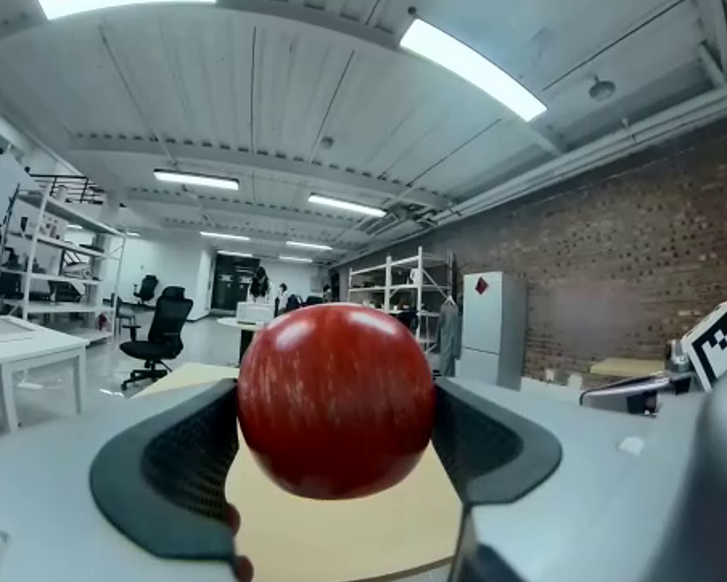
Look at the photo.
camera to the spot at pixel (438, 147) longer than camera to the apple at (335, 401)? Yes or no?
yes

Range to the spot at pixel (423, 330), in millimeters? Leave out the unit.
3741

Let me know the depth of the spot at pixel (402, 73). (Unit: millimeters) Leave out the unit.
1460

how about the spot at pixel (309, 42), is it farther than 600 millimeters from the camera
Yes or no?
yes

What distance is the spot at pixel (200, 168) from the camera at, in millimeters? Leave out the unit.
2655

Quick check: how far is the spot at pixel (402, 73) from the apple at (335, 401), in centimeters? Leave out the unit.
222.1

